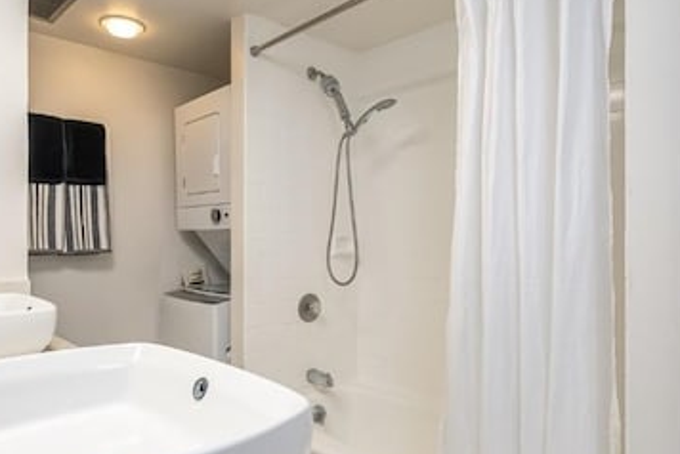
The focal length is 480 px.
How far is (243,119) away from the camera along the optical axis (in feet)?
7.12

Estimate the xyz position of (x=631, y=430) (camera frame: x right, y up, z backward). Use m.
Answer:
(0.60, -0.42, -1.02)

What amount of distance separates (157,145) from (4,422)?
2.28 m

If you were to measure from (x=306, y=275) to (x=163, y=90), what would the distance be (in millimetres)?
1404

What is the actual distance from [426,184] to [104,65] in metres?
1.81

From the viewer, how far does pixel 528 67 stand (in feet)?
4.64

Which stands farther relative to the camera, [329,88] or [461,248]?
[329,88]

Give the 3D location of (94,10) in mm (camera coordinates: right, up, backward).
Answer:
(-1097, 961, -2107)

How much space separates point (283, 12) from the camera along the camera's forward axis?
2221 mm

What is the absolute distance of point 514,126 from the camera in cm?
145

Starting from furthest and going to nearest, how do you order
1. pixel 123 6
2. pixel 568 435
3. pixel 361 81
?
pixel 361 81
pixel 123 6
pixel 568 435

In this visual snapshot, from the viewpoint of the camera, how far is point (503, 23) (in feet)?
4.85

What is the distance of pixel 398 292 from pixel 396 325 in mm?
168

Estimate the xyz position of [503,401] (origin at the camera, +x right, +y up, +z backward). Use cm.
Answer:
(46, -50, -139)

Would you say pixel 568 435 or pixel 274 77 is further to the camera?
pixel 274 77

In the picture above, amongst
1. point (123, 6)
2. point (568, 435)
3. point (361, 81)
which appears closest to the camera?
point (568, 435)

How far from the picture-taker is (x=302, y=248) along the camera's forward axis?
2389 mm

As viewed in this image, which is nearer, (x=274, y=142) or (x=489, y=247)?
(x=489, y=247)

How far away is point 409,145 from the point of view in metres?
2.47

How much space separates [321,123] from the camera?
8.14 feet

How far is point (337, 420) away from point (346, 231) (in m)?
0.96

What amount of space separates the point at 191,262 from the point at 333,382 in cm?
110

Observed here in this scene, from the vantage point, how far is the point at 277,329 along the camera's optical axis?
226cm
